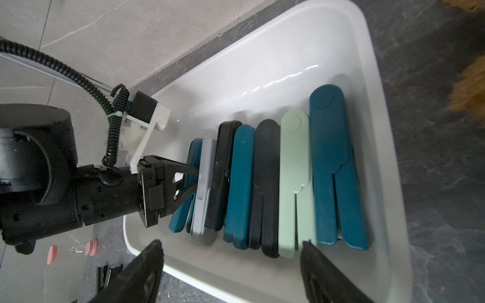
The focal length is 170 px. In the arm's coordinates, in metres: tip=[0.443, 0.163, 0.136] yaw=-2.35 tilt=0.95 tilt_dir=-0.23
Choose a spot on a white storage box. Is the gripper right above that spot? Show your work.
White storage box: at (310, 48)
Spot straight below the gripper: (289, 232)
Gap right in the picture ≈ 0.043 m
Gap up in the picture ≈ 0.171 m
Picture right, in the arm's axes = (cos(yaw), sin(yaw)) = (cos(-2.35), sin(-2.35)) = (-0.703, -0.711)
Picture up, in the arm's axes = (-sin(yaw), cos(yaw)) = (0.711, -0.703)
Move = gap right · picture right + gap up · picture up = 0.043 · (-0.703, -0.711) + 0.171 · (0.711, -0.703) = (0.091, -0.151) m
Target = tip + move = (0.443, 0.163) + (0.091, -0.151) = (0.534, 0.012) m
Distance to move = √(0.091² + (-0.151)²) = 0.176 m
Lined up (within 0.02 m)? 0.176 ≥ 0.02, so no
